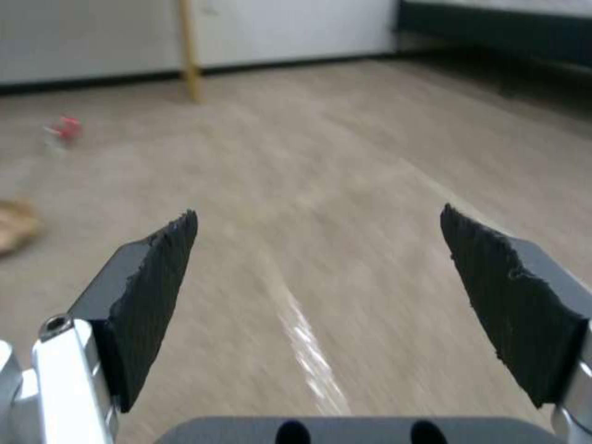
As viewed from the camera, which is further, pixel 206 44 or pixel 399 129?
pixel 206 44

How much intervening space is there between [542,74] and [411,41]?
926mm

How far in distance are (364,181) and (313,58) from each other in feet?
4.755

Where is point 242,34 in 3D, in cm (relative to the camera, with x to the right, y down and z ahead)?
(-34.5, -90.2, 192.5)

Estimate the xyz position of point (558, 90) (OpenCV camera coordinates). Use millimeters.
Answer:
(1591, -599, 1821)

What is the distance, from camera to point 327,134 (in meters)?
1.250

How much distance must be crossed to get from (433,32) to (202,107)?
1644 mm

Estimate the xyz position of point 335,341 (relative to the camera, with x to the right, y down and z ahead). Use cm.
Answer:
(6.9, 16.1, 53.9)

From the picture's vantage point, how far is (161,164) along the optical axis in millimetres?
1028

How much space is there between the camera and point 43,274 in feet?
2.118

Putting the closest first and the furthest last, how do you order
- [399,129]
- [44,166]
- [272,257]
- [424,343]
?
[424,343] < [272,257] < [44,166] < [399,129]

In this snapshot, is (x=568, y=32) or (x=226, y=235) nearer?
(x=226, y=235)

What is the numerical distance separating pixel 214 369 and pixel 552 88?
232.0cm

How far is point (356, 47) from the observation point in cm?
228.7

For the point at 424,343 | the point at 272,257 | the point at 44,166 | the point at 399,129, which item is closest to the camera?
the point at 424,343

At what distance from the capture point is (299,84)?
1.812m

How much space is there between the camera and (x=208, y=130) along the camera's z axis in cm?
126.0

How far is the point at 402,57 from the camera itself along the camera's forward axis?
248.7 centimetres

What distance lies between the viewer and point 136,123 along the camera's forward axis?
1303 millimetres

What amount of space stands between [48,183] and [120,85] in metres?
0.980

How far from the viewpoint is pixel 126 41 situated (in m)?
1.691

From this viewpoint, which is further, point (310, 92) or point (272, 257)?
point (310, 92)

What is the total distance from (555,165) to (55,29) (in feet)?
7.577
